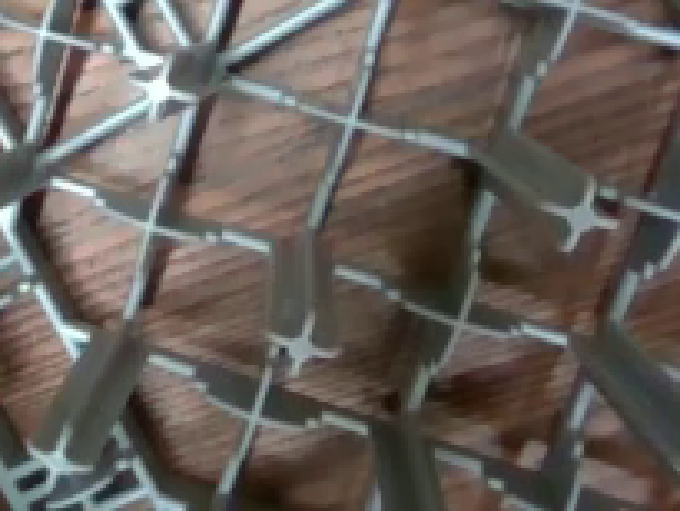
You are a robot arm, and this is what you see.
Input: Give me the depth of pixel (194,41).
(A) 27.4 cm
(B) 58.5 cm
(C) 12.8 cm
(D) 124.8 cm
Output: A
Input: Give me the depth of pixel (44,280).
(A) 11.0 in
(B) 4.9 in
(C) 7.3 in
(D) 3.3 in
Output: A
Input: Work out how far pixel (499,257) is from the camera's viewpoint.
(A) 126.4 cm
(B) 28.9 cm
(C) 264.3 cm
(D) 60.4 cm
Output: B
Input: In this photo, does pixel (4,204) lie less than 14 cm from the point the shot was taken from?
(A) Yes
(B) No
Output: B
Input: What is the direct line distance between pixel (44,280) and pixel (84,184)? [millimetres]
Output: 28 mm
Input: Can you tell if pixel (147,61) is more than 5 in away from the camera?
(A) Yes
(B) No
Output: A
